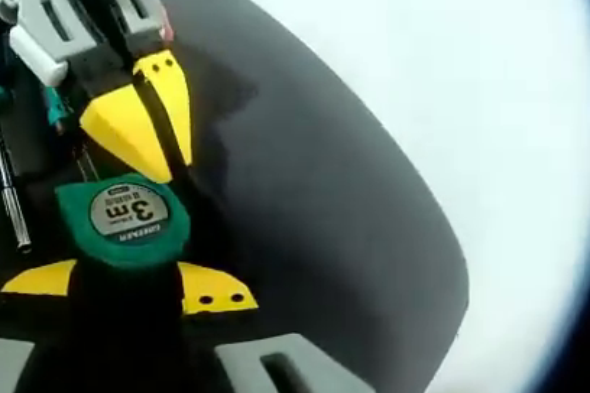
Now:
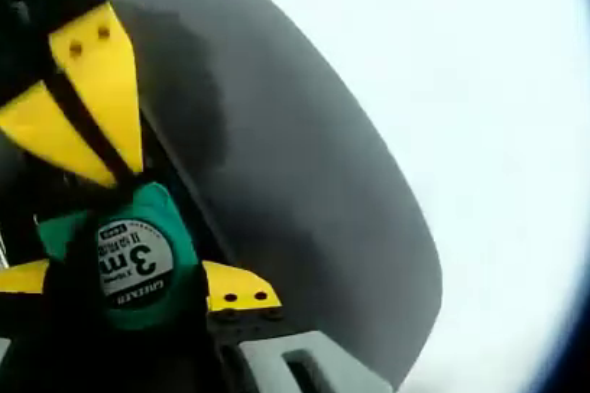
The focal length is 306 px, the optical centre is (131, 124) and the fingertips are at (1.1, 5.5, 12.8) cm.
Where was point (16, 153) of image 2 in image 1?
[37, 142]
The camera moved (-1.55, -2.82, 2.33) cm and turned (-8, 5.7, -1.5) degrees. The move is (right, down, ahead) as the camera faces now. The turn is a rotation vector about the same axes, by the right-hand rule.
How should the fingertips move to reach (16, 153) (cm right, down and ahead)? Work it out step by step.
In image 1: (37, 142)
Lens distortion: small
Corrected for the turn = (37, 142) rotated by (8, -5.7, 1.5) degrees = (2, 96)
Shift in y = 96 - 153 = -57 px
Pixels from centre = 96 - 124 = -28 px
Depth = (focal length * move down - pixels from centre * move ahead) / shift = (306 * (-2.82) - (-28) * 2.33) / (-57) = (-862.92 - (-65.24)) / (-57) = -797.68 / (-57) = 14.0 cm
Right of the camera ≈ -5.6 cm
Down from the camera ≈ 1.4 cm
From the fingertips = (right, down, depth) - fingertips = (-5.6, 1.4, 14.0) - (1.1, 5.5, 12.8) = (-6.7, -4.1, 1.2) cm
Between the fingers? no
